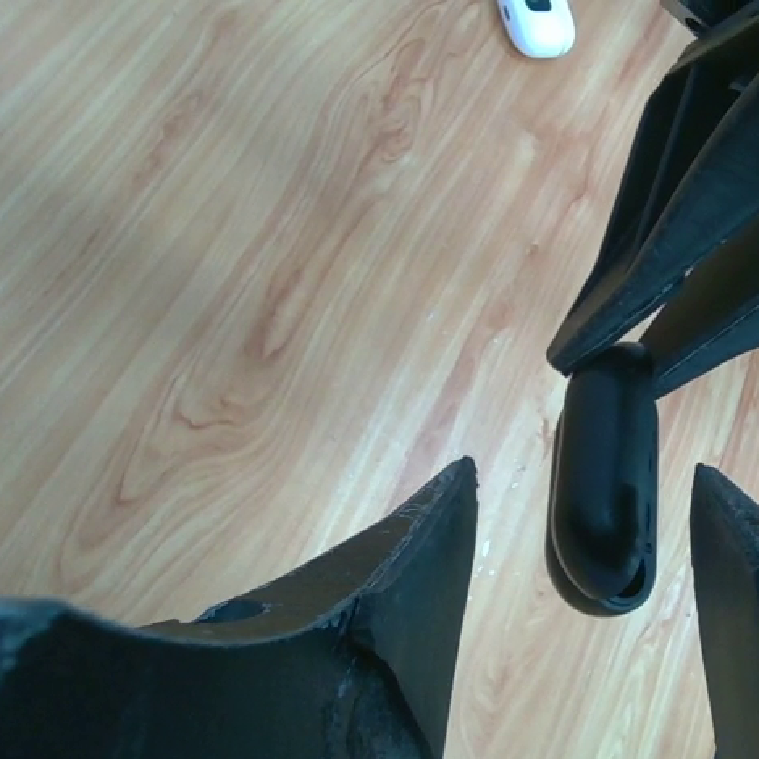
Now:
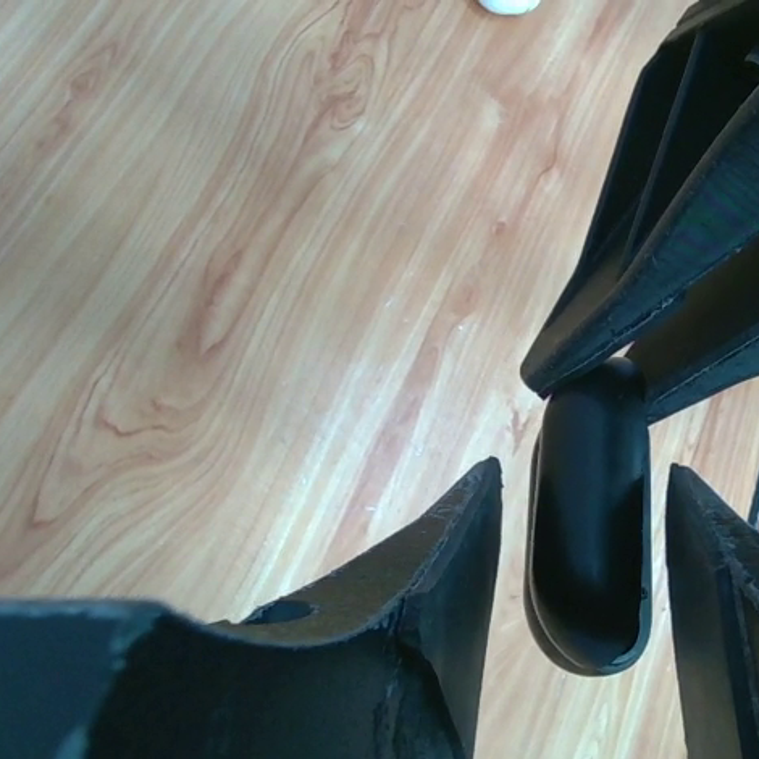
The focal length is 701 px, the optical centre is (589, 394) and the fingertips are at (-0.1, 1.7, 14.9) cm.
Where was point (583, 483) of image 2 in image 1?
[598, 447]
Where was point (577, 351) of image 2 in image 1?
[594, 332]
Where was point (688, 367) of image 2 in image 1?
[688, 345]
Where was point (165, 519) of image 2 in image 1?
[228, 503]
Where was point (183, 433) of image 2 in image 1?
[246, 428]
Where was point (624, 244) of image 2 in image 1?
[633, 244]
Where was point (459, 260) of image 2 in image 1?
[495, 279]
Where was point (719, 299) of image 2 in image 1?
[711, 286]
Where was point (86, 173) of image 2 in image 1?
[172, 201]
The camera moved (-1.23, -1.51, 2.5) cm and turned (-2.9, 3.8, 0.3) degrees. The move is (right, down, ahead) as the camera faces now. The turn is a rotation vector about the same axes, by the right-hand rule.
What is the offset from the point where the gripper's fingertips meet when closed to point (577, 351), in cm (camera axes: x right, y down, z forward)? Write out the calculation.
Match in image 1: (594, 332)
Lens distortion: small
With the camera's turn undone = (594, 332) rotated by (2.9, -3.8, -0.3) degrees = (547, 296)
Parallax in y = 296 - 351 = -55 px
Pixels from centre = 296 - 394 = -98 px
Depth = (focal length × move down - pixels from centre × move ahead) / parallax = (701 × (-1.51) - (-98) × 2.5) / (-55) = (-1058.51 - (-245)) / (-55) = -813.51 / (-55) = 14.8 cm
Right of the camera = (x - centre x) × depth / focal length = (577 - 589) × 14.8 / 701 = -0.3 cm
Down from the camera = (y - centre y) × depth / focal length = (351 - 394) × 14.8 / 701 = -0.9 cm
From the fingertips = (right, down, depth) - fingertips = (-0.3, -0.9, 14.8) - (-0.1, 1.7, 14.9) = (-0.2, -2.6, -0.1) cm
Is that point where the fingertips would close? no
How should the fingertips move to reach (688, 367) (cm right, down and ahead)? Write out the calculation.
Match in image 1: (688, 345)
Lens distortion: small
With the camera's turn undone = (688, 345) rotated by (2.9, -3.8, -0.3) degrees = (641, 309)
Parallax in y = 309 - 367 = -58 px
Pixels from centre = 309 - 394 = -85 px
Depth = (focal length × move down - pixels from centre × move ahead) / parallax = (701 × (-1.51) - (-85) × 2.5) / (-58) = (-1058.51 - (-212.5)) / (-58) = -846.01 / (-58) = 14.6 cm
Right of the camera = (x - centre x) × depth / focal length = (688 - 589) × 14.6 / 701 = 2.1 cm
Down from the camera = (y - centre y) × depth / focal length = (367 - 394) × 14.6 / 701 = -0.6 cm
From the fingertips = (right, down, depth) - fingertips = (2.1, -0.6, 14.6) - (-0.1, 1.7, 14.9) = (2.2, -2.3, -0.3) cm
Is that point where the fingertips would close? no
